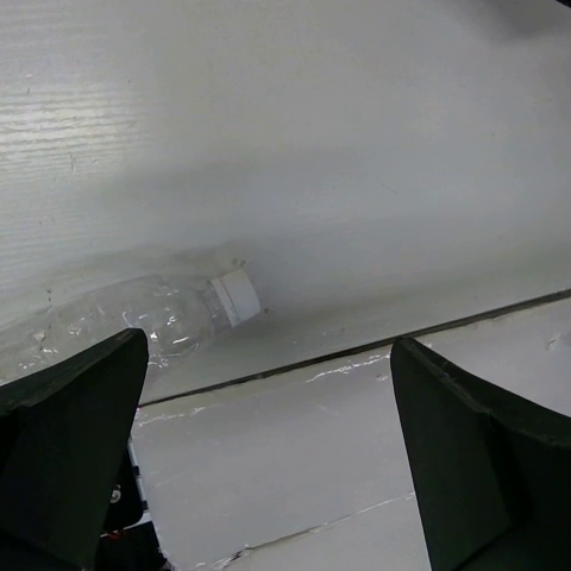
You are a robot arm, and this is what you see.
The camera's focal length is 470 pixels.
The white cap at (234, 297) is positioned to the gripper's left.
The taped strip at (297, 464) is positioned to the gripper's right.
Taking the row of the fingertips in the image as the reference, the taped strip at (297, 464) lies below it.
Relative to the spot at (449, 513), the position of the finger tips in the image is higher.
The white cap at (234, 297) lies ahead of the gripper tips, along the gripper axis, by 0.088 m.
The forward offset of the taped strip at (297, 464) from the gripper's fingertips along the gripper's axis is 0.045 m.
